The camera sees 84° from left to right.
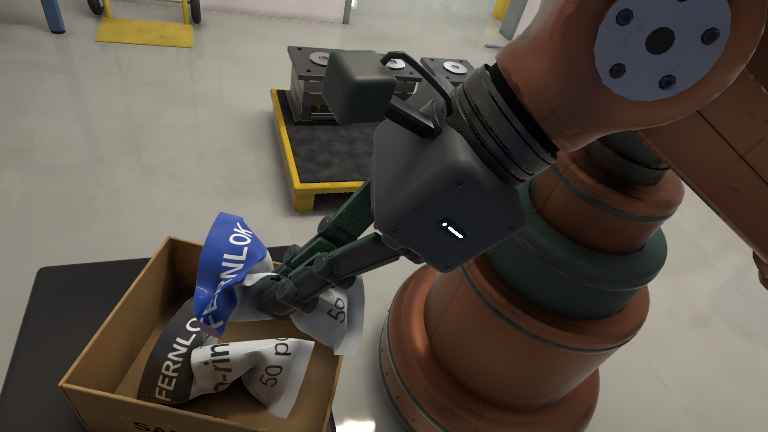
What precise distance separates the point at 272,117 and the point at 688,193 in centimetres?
198.1

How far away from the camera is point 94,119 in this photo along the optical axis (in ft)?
5.123

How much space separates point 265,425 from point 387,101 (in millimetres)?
349

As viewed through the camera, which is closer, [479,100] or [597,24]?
[597,24]

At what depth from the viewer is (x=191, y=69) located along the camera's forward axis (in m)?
1.953

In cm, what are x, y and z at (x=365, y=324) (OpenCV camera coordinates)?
(-5.1, 29.7, 117.6)

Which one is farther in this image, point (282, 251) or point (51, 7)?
point (51, 7)

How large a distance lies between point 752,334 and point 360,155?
1473 mm

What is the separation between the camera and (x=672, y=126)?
25.2 cm

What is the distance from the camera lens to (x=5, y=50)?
1.759 m

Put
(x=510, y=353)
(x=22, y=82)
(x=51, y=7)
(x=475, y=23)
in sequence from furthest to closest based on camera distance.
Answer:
(x=475, y=23) → (x=51, y=7) → (x=22, y=82) → (x=510, y=353)

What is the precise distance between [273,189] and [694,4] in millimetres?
1422

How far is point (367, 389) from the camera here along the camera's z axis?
3.428 feet

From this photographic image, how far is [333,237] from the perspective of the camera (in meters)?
0.299

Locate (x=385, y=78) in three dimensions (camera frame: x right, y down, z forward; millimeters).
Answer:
(1, -57, 179)

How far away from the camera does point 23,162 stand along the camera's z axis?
1.342 metres

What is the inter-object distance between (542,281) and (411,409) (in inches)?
17.14

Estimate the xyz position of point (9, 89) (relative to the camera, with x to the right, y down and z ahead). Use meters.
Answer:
(-1.381, -0.466, 1.585)

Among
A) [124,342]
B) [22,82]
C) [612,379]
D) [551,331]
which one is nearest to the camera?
[124,342]

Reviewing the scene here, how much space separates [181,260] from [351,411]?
0.695 m

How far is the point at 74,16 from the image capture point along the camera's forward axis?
2084 millimetres

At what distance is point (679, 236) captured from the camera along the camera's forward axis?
5.889 ft

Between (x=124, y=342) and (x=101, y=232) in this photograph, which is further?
(x=101, y=232)
